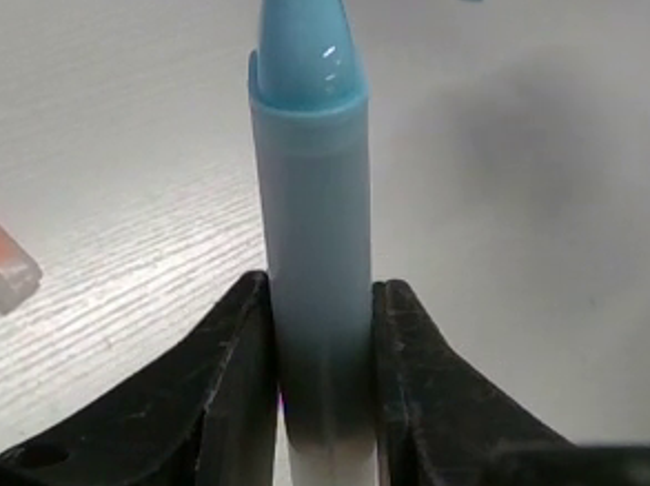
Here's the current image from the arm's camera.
1. What's the distance to the point at (509, 331) from the camera position? Reply in plain English.
Estimated at 48.0 centimeters.
2. Does the gap between the lens and the point at (462, 25) exceed 100 centimeters? Reply YES or NO.
NO.
3. What's the 3D distance the point at (509, 331) to the point at (526, 376)? Reply in plain English.
2.6 centimeters or so.
4. Check whether the distance from the camera to the point at (526, 376) is below 30 centimeters. Reply YES or NO.
NO.
5. What's the depth of the point at (358, 81) in this frame? Reply in plain English.
Roughly 10.3 centimeters.
6. Distance from the point at (606, 316) to the point at (136, 61)? Reply in plain English.
approx 30.7 centimeters
